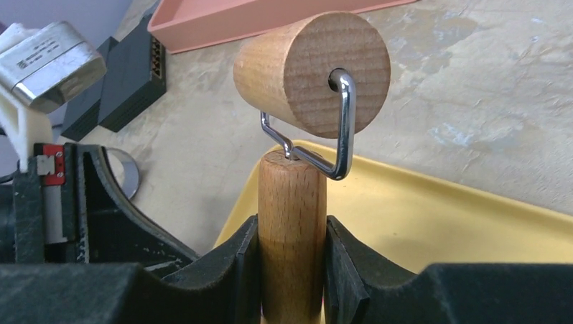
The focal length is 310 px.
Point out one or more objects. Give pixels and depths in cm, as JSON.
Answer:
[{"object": "wooden roller", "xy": [312, 72], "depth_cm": 7.2}]

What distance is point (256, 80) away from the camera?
0.089 metres

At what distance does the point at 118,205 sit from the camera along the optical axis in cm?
17.8

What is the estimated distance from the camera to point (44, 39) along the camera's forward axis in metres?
0.153

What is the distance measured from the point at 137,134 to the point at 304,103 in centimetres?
37.0

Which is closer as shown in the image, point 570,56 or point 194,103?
point 570,56

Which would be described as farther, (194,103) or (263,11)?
(194,103)

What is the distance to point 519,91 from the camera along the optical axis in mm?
166

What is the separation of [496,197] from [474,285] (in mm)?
141

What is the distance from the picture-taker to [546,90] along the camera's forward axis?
0.158 metres

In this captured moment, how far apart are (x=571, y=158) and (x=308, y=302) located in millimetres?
141

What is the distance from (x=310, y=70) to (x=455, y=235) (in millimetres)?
130

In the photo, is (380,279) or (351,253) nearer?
(380,279)

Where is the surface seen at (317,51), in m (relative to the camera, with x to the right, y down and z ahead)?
(0.007, -0.025, 0.072)

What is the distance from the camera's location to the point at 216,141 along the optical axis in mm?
297

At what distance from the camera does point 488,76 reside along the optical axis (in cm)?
17.8

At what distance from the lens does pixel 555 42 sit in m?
0.165

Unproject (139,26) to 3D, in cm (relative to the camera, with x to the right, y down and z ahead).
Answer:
(-21.6, -20.0, 46.4)
